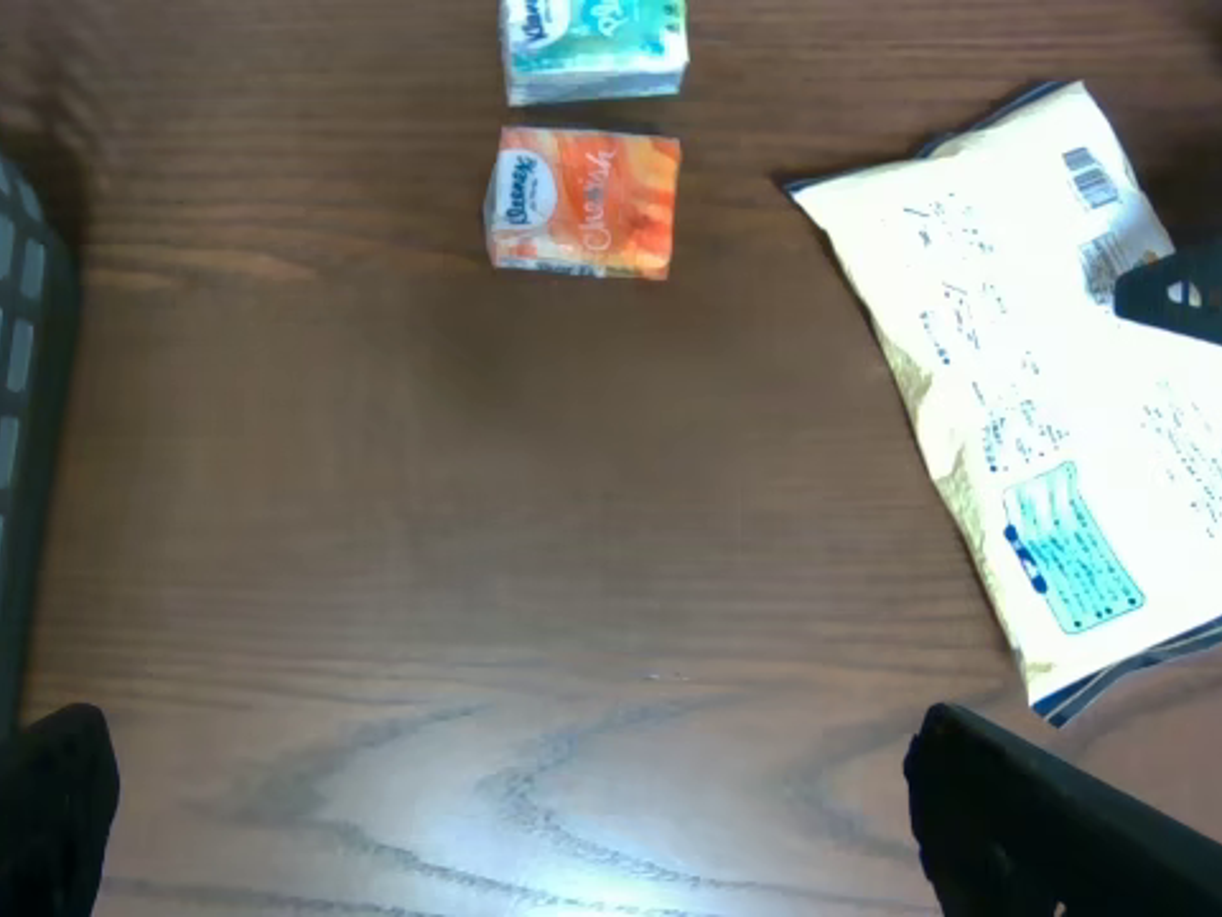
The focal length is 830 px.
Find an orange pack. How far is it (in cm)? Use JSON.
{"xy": [584, 182], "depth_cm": 32.9}
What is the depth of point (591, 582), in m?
0.337
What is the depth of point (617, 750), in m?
0.329
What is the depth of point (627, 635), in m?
0.334
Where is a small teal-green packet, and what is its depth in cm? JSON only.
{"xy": [589, 49], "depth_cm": 33.3}
